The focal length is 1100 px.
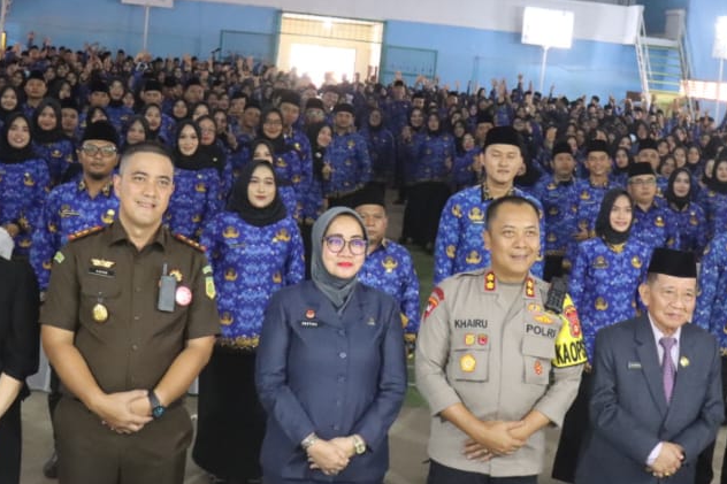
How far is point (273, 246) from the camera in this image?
475 cm

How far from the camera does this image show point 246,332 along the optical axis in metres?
4.72

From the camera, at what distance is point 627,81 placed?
24580 mm

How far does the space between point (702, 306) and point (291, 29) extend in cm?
2061

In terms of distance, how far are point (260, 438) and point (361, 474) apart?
1494mm

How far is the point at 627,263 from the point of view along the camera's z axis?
4.82 m

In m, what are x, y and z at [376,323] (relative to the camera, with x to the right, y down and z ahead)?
(0.04, 0.25, 3.41)

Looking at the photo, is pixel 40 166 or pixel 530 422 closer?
pixel 530 422

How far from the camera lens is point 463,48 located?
24585mm

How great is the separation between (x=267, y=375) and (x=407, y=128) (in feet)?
36.2

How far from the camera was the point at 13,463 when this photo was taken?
3.36m

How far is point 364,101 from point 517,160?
11361mm

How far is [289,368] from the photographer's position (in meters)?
3.40

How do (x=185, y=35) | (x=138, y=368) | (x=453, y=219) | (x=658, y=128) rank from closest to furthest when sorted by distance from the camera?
1. (x=138, y=368)
2. (x=453, y=219)
3. (x=658, y=128)
4. (x=185, y=35)

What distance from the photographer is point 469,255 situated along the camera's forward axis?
482 cm

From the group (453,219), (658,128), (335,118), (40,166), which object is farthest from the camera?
(658,128)

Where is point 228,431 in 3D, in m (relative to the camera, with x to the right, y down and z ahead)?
(-0.57, 0.81, 4.81)

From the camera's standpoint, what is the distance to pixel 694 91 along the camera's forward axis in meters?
22.4

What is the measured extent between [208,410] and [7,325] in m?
1.67

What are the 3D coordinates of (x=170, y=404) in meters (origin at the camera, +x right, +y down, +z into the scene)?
(-0.56, 0.48, 3.34)

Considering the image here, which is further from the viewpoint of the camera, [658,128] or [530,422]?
[658,128]

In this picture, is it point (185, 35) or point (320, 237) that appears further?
point (185, 35)

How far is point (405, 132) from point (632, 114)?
493 cm
